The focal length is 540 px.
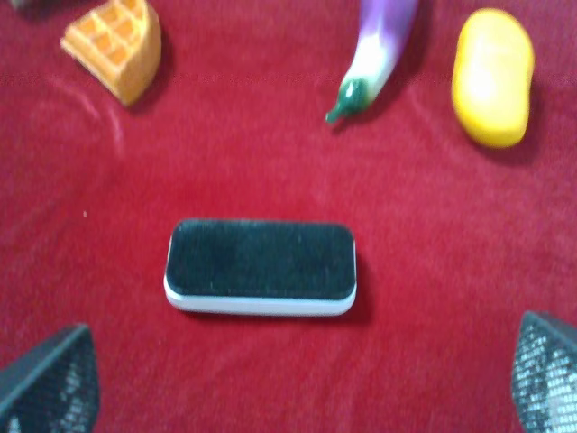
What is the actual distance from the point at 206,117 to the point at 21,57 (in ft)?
0.59

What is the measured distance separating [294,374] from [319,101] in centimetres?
23.2

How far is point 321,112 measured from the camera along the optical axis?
1.512 feet

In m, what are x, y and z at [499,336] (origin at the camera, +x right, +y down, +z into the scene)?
(0.143, 0.079, 0.370)

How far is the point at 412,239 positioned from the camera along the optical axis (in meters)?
0.41

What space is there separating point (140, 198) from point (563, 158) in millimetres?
338

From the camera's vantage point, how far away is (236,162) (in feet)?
1.42

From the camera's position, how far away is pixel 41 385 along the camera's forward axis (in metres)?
0.09

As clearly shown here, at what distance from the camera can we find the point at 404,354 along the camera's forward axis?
0.36m

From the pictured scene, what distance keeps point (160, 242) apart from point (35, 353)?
0.30m

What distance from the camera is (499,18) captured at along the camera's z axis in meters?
0.45

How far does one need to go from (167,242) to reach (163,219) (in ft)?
0.06

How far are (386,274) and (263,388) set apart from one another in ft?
0.39

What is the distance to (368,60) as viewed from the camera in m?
0.45

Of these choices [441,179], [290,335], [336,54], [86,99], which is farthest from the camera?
[336,54]

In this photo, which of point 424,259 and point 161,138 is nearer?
point 424,259

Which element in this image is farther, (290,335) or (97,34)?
(97,34)

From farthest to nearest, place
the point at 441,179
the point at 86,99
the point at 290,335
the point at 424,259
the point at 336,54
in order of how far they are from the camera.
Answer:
the point at 336,54, the point at 86,99, the point at 441,179, the point at 424,259, the point at 290,335

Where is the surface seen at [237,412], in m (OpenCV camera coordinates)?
(-0.031, 0.121, 0.343)

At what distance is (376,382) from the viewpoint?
35.4 cm

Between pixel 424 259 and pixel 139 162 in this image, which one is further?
pixel 139 162

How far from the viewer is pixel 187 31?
0.50m

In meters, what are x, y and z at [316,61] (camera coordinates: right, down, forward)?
(0.027, -0.142, 0.488)
